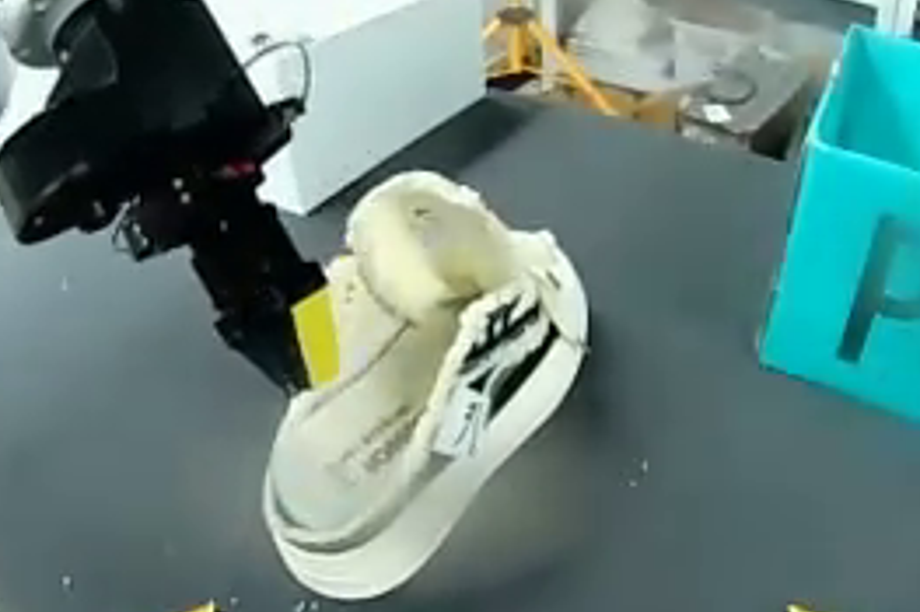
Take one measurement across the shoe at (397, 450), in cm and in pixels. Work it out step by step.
Real span ~ 20.0 cm
Opposite edges: (334, 600), (498, 218)
Apparent span = sqrt((498 - 334)**2 + (600 - 218)**2) = 416 px
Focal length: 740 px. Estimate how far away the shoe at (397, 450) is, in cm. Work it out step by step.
Distance from the camera = focal length * real span / apparent span = 740 * 20.0 / 416 = 35.6 cm
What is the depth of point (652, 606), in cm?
33.0
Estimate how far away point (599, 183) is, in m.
0.626
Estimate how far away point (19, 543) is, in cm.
35.3
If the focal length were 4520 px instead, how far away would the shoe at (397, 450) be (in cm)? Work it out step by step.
Distance from the camera = focal length * real span / apparent span = 4520 * 20.0 / 416 = 217.3 cm
